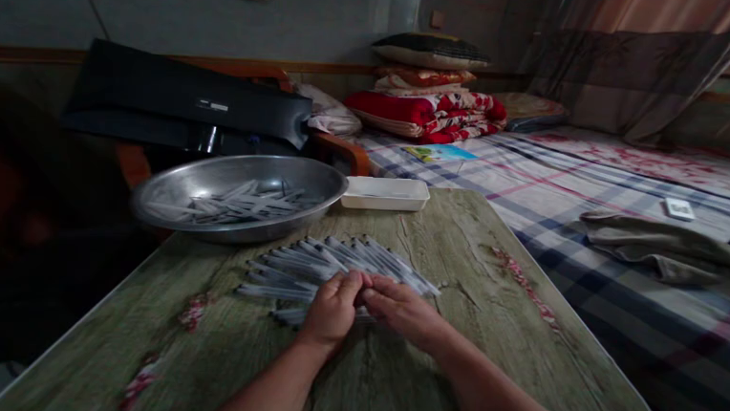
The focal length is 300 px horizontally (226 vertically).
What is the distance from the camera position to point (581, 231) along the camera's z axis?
684mm

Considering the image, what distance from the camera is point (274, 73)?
4.160ft

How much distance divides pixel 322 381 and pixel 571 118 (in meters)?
2.20

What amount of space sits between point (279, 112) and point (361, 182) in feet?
2.06

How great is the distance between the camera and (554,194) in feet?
2.84

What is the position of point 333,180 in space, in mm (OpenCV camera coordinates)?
(-67, -74, 676)

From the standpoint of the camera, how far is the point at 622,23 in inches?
57.53

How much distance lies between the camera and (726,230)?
707mm

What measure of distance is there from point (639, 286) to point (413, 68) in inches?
50.04

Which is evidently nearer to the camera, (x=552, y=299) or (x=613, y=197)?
(x=552, y=299)

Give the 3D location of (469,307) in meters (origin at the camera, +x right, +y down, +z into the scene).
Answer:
(0.158, 0.202, 0.435)

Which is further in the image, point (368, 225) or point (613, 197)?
point (613, 197)

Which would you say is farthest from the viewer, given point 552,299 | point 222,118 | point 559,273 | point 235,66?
point 235,66

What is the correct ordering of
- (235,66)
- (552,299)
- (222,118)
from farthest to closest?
(235,66) → (222,118) → (552,299)

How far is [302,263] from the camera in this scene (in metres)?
0.50

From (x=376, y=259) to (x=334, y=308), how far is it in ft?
0.60

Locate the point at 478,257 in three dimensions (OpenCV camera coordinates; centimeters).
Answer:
(21.6, 13.0, 54.3)

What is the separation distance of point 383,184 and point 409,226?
18.7 cm

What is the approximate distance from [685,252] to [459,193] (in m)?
0.49

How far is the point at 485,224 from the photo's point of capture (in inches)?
25.78

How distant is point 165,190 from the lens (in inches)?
24.22

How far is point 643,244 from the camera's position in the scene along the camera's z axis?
1.901ft
